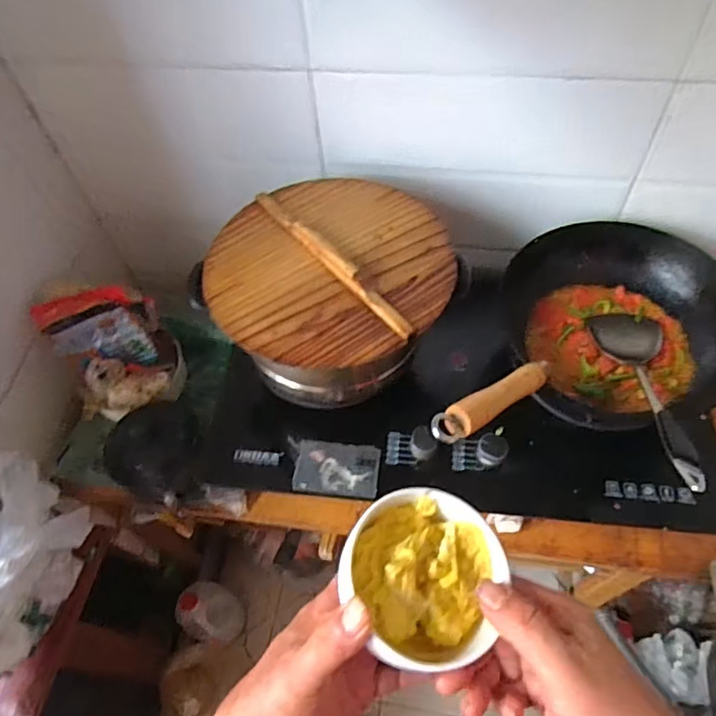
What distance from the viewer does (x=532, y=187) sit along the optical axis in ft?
2.847

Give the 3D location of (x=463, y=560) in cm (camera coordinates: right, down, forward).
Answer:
(6.8, 13.2, 36.0)

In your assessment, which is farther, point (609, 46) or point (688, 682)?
point (688, 682)

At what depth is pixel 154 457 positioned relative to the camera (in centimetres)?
81.1

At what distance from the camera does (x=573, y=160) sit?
0.811 metres

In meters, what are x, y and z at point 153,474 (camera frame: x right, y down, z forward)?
(-0.304, 0.173, 0.821)

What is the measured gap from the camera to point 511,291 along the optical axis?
0.804 metres

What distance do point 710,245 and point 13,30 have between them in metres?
1.084

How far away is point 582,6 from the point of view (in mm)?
657

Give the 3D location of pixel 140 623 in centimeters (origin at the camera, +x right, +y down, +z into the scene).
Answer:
(-49.8, 60.7, 126.4)

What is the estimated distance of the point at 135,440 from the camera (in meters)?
0.786

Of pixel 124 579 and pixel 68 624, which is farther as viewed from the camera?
pixel 124 579

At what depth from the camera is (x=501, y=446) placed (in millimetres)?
751

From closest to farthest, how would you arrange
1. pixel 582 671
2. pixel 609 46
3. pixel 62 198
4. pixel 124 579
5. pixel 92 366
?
pixel 582 671 < pixel 609 46 < pixel 92 366 < pixel 62 198 < pixel 124 579

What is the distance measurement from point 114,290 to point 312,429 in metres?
0.378

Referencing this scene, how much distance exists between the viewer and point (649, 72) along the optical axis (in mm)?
677

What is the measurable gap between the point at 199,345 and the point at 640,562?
80.3 cm

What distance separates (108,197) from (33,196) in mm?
147

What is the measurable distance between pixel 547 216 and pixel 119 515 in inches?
35.36

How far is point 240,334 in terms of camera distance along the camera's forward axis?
634mm

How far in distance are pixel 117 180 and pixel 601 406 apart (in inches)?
35.70

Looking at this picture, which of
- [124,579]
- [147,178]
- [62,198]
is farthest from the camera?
[124,579]
